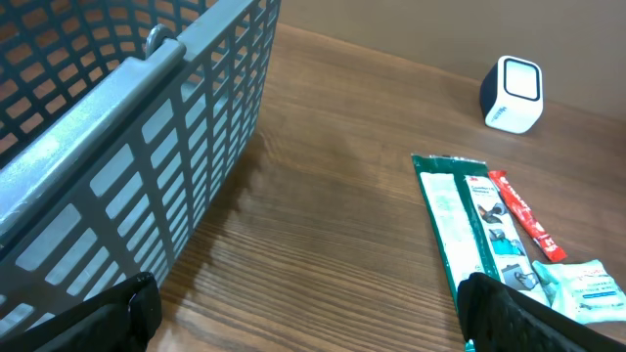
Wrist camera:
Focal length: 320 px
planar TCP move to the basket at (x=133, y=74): 7.8 centimetres to the left / 5.2 centimetres up
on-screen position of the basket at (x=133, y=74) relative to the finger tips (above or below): above
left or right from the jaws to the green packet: right
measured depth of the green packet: 42.9 centimetres
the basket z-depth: 13.7 centimetres
